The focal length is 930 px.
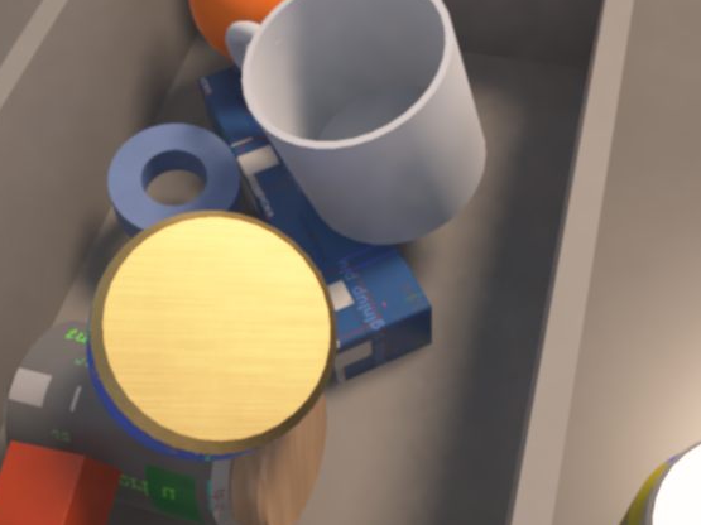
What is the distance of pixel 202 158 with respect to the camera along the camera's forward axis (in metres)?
0.454

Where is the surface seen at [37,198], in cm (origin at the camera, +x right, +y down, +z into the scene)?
(-14.6, -3.0, 43.1)

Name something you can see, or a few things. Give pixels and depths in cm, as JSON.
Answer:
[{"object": "block", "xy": [51, 501], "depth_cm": 32.9}, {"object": "mug", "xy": [356, 86], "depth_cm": 45.8}, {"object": "can", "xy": [210, 336], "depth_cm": 31.1}]

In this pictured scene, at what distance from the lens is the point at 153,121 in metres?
0.537

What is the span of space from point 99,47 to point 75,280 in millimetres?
120

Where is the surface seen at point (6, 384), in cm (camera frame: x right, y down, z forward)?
(-16.2, 5.7, 43.6)

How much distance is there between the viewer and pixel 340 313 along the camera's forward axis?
417 millimetres

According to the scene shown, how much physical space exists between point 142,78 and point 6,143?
128 millimetres

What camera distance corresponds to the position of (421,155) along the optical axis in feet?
1.232

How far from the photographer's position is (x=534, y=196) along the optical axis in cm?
49.0

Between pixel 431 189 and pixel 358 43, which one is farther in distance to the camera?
pixel 358 43

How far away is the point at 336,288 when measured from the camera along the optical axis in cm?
42.4

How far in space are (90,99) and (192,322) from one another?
0.648 feet

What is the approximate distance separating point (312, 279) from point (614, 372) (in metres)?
0.181

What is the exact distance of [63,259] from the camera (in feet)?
1.527

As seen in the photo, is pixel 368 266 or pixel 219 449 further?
pixel 368 266

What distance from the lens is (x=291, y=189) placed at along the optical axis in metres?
0.457
